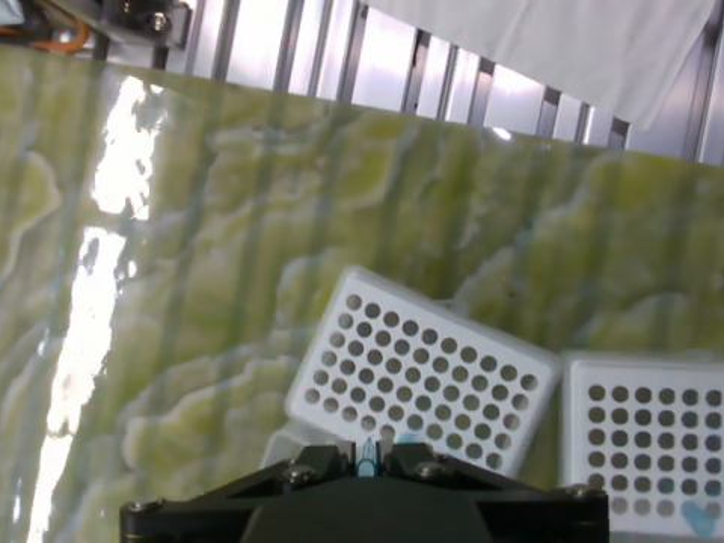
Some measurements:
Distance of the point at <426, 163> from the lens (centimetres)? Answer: 39.1 cm
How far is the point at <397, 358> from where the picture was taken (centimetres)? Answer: 33.4 cm
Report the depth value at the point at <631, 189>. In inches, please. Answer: 14.6 in
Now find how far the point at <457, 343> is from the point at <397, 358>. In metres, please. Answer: 0.030 m
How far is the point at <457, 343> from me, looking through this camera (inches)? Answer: 13.0 in
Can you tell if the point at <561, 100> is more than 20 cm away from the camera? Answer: yes
